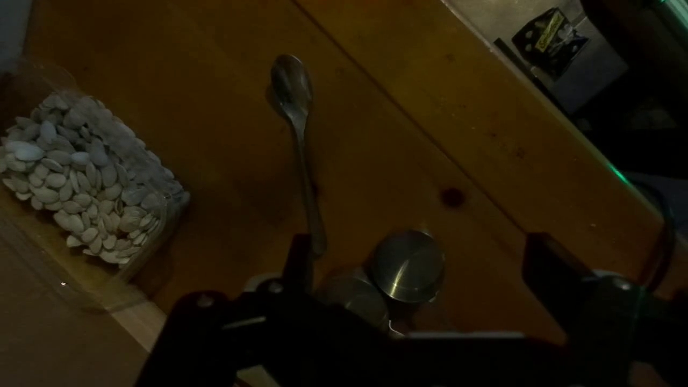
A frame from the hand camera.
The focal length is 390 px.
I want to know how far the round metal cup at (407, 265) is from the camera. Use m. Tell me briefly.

Estimated at 0.317 m.

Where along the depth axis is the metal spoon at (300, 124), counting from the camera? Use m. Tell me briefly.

Roughly 0.338 m from the viewpoint.

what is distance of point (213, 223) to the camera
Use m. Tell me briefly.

0.371 m or so.

